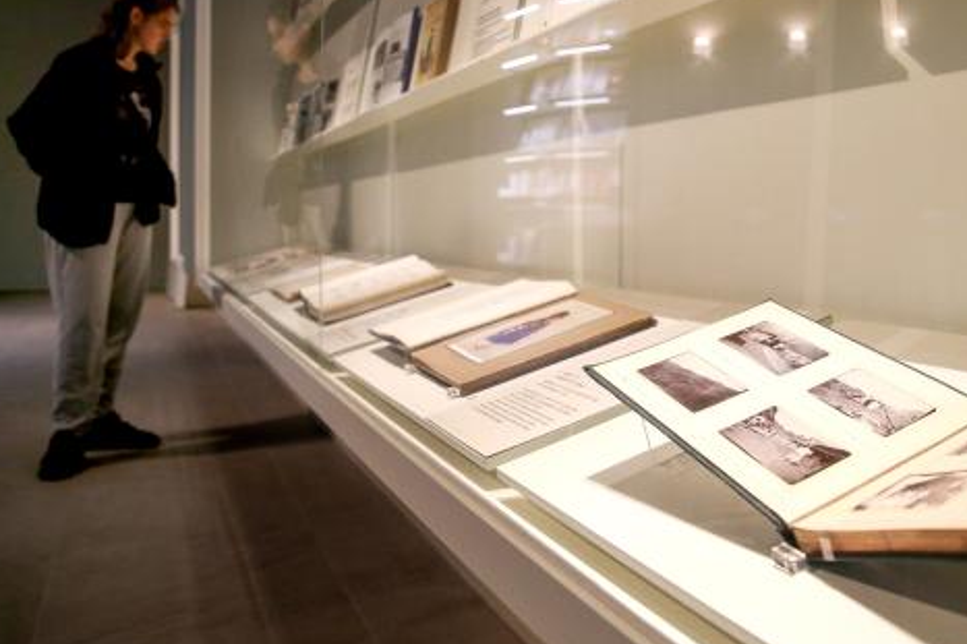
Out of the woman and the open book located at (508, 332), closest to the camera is the open book.
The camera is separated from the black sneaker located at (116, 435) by 2.90 m.
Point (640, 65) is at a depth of 1.85 m.
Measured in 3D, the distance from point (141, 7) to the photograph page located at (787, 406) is 2.61 m.
